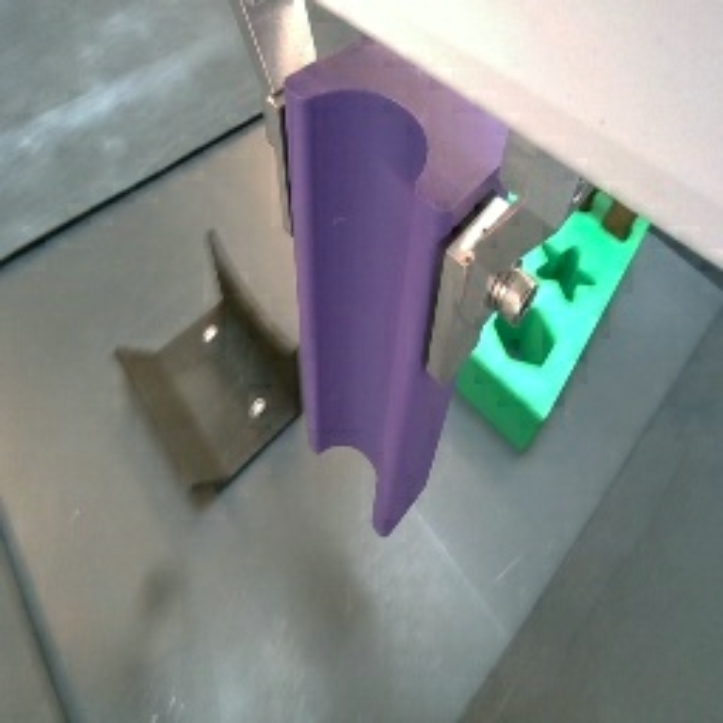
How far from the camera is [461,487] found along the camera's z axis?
36.3 centimetres

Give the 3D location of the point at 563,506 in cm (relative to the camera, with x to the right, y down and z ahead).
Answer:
(17.3, 9.0, 36.1)

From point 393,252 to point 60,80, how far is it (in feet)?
1.572

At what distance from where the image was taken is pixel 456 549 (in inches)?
13.46

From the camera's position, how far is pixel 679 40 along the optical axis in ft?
0.179

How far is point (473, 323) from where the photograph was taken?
0.383 ft

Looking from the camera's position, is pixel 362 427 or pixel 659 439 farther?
pixel 659 439

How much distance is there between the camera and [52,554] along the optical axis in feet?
1.067

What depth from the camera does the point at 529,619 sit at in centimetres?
31.3

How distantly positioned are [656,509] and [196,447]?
352 mm

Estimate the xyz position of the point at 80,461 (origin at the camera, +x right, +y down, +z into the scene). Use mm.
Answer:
(-222, 61, 356)

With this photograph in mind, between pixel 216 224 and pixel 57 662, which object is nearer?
pixel 57 662

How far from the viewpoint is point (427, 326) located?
12.7cm

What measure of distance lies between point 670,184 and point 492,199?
5.1 centimetres

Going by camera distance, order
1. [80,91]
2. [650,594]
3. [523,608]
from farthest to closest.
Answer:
[80,91] > [523,608] > [650,594]

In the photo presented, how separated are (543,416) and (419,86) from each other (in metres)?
0.266

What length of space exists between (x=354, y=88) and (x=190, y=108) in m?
0.462

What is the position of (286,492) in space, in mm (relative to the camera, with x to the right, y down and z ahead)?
(-53, 79, 354)

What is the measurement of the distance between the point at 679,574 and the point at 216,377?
36.0 centimetres

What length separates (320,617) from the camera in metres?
0.317

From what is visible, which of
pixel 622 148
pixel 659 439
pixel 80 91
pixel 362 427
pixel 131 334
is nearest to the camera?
pixel 622 148

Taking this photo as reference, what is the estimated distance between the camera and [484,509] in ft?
1.168

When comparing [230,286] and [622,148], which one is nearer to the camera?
[622,148]
